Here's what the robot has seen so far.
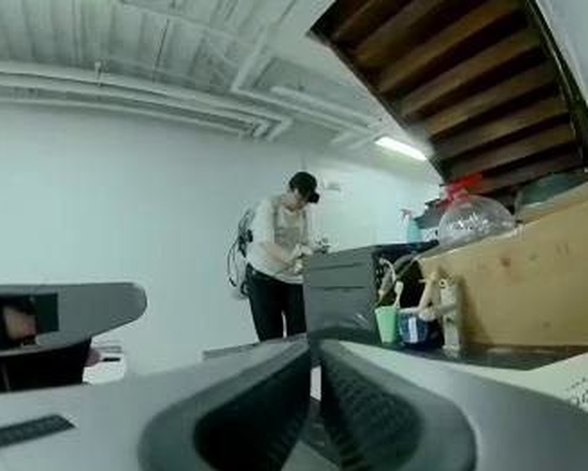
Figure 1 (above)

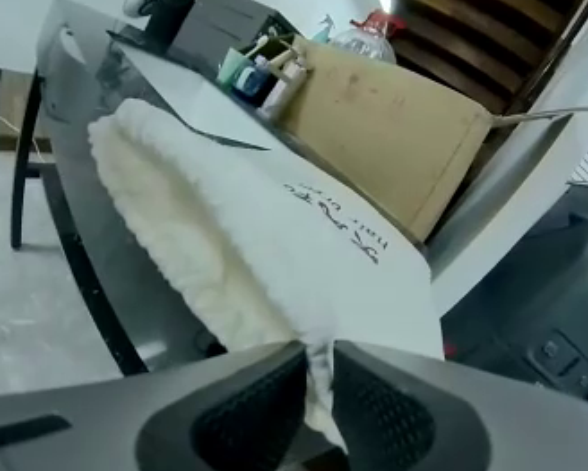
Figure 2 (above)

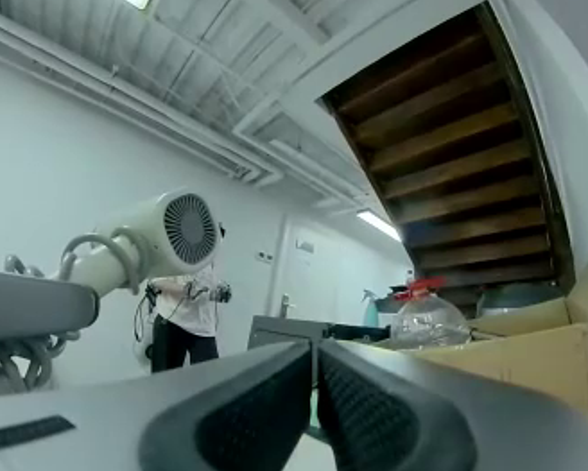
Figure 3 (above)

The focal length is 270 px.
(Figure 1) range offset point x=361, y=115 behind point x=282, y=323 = 80 cm.
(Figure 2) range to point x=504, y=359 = 66 cm.
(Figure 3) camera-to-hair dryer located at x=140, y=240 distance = 19 cm.
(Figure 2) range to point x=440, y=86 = 43 cm.
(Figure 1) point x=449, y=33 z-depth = 133 cm.
